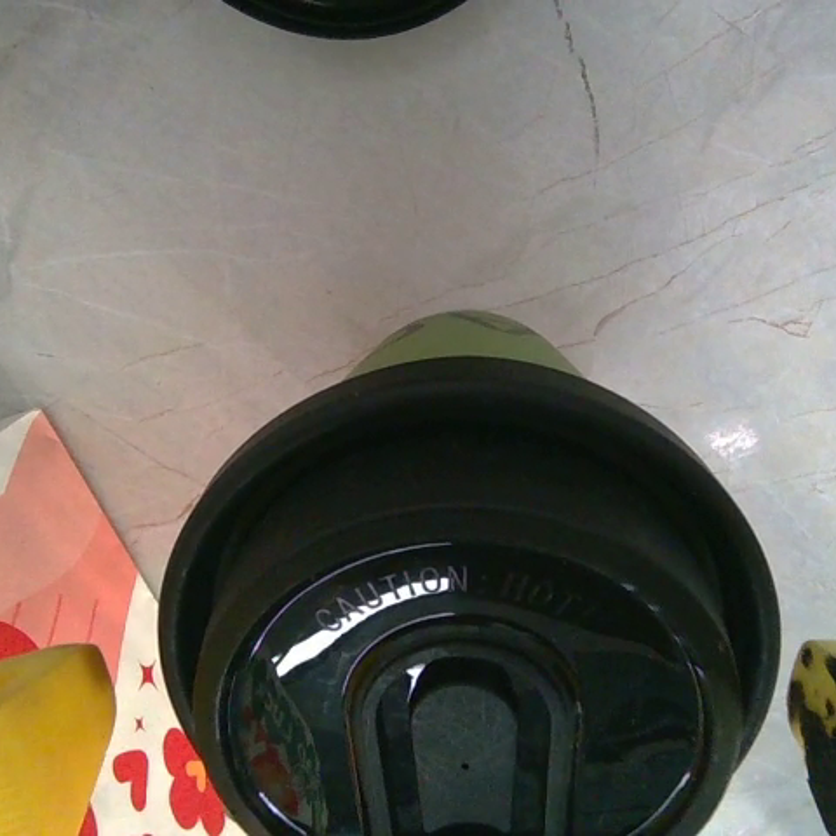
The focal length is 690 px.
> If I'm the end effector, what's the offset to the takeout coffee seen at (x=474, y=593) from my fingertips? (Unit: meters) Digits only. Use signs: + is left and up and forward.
[-0.003, 0.021, -0.007]
